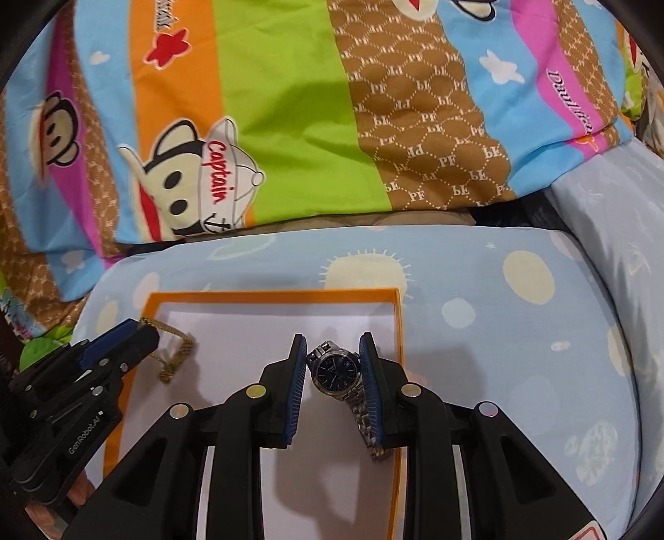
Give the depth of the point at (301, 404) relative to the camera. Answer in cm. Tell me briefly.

The z-distance from the camera to the point at (301, 404) is 14.5 cm.

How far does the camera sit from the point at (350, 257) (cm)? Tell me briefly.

The point at (350, 257) appears at a camera distance of 20.4 cm.

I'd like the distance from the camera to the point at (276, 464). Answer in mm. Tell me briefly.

From the lens, the point at (276, 464) is about 123 mm away.

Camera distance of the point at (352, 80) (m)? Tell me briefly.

In this image, the depth of the point at (352, 80) is roughly 0.210 m.

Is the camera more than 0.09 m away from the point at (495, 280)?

Yes

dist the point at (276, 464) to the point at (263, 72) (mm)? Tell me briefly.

The estimated distance from the point at (263, 72) to the point at (276, 464) is 357 mm.

